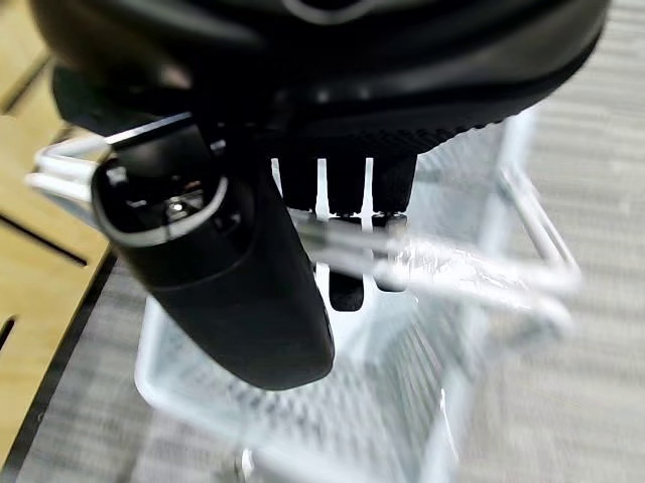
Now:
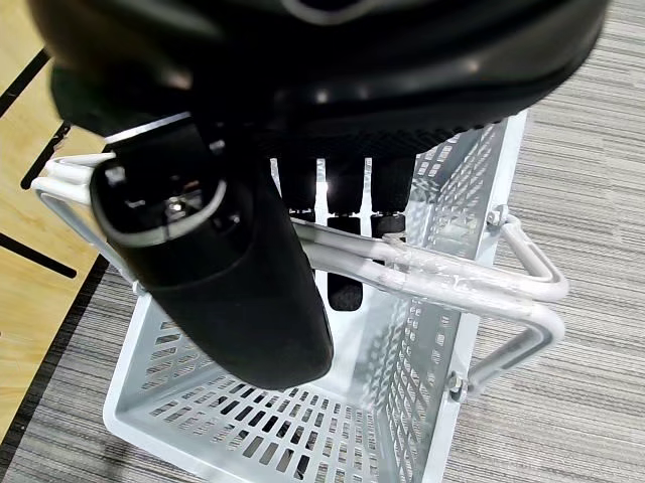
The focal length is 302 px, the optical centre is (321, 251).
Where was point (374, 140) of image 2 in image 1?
on the gripper
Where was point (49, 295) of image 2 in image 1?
[61, 284]
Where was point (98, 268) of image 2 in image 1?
[108, 257]
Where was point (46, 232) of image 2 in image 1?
[56, 222]
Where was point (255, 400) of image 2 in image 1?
hidden
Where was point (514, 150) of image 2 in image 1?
hidden
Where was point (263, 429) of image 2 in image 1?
hidden
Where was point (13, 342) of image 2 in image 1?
[28, 329]
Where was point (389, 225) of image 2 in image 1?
on the gripper
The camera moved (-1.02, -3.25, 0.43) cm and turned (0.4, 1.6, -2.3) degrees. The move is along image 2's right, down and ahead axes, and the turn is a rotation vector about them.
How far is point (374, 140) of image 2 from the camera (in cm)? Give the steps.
Match in image 1: it moves with the camera, so can't triangulate
Estimated depth ≈ 6.6 cm
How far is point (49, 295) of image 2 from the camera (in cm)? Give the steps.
Match in image 1: (61, 284)
Lens distortion: small
Corrected for the turn = (61, 284) rotated by (-0.4, -1.6, 2.3) degrees = (45, 276)
Disparity in y = 276 - 295 = -19 px
Pixels from centre = 276 - 251 = 25 px
Depth = (focal length · move down - pixels from centre · move ahead) / disparity = (302 · (-3.25) - 25 · 0.43) / (-19) = (-981.5 - 10.75) / (-19) = -992.25 / (-19) = 52.2 cm
